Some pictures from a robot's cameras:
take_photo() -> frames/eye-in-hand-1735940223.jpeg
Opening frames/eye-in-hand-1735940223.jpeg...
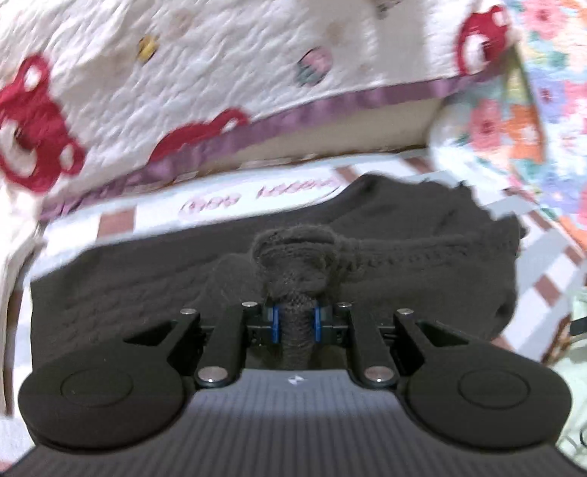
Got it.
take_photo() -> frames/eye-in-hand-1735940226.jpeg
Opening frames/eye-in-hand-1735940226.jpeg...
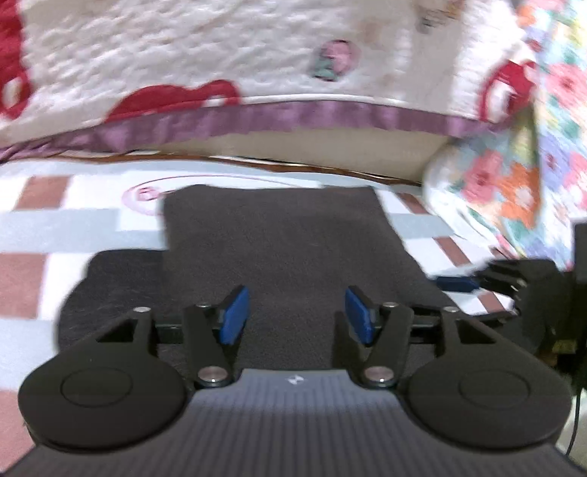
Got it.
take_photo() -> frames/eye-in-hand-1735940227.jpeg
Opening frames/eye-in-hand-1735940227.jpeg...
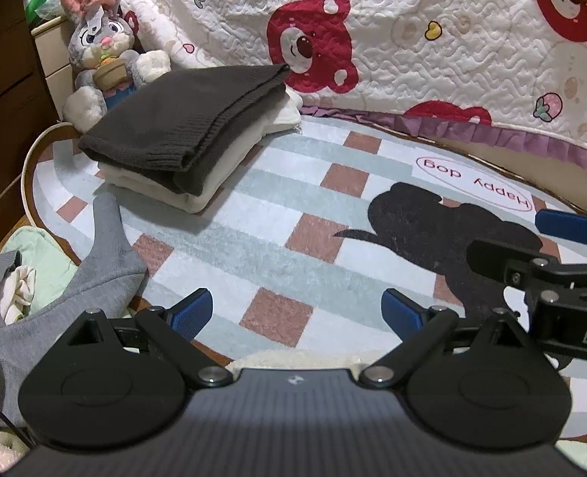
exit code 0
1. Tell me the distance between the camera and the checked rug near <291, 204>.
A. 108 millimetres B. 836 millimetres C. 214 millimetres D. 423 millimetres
D. 423 millimetres
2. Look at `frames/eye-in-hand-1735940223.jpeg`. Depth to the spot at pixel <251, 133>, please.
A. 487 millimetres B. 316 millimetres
A. 487 millimetres
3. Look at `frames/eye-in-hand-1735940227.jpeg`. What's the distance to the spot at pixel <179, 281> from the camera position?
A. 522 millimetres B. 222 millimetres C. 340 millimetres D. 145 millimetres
C. 340 millimetres
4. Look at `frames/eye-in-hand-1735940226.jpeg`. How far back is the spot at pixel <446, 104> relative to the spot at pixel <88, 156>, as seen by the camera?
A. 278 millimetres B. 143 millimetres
B. 143 millimetres
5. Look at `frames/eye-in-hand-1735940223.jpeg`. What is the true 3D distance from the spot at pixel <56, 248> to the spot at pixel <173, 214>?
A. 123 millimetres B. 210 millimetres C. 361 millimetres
B. 210 millimetres
